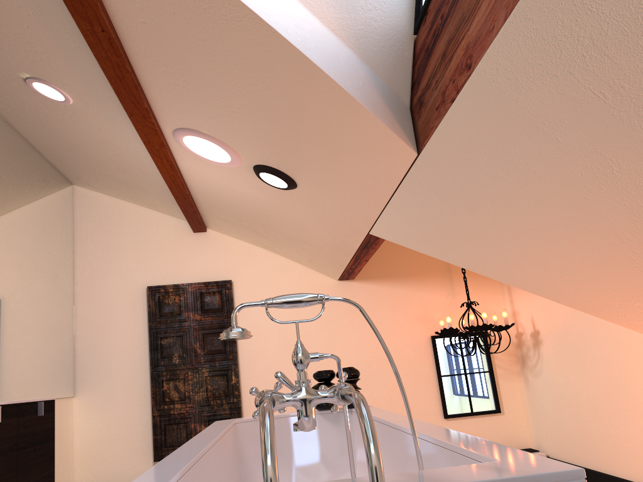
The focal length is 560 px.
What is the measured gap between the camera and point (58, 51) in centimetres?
228

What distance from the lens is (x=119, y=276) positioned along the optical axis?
434cm

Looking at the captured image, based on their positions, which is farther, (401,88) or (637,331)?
(401,88)

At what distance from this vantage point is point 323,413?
2.88 m

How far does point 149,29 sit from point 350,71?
27.7 inches

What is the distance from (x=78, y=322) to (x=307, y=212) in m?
2.22

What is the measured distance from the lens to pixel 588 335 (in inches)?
134

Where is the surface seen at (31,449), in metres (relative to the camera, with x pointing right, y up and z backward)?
(-1.31, -0.84, -2.51)

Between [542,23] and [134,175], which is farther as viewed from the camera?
[134,175]

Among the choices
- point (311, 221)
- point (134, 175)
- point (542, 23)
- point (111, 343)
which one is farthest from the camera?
point (111, 343)

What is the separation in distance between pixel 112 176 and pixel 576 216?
3.24 meters

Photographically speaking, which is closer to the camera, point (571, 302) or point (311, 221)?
point (571, 302)

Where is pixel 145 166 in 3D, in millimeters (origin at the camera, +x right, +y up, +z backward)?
(-1074, 592, -3405)

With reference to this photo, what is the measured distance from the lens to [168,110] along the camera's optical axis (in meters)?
2.47

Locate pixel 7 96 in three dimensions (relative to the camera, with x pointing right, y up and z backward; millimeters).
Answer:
(-1681, 893, -2976)

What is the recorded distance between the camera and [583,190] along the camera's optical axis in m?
1.42

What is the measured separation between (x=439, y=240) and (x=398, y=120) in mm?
618

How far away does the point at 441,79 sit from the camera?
65.9 inches

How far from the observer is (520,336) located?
432 cm

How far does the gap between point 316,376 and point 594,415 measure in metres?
1.82

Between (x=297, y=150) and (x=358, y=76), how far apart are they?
594mm

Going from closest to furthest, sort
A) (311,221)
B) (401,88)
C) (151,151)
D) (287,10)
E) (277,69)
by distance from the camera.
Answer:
(287,10) < (277,69) < (401,88) < (151,151) < (311,221)

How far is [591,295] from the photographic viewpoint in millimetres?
1751
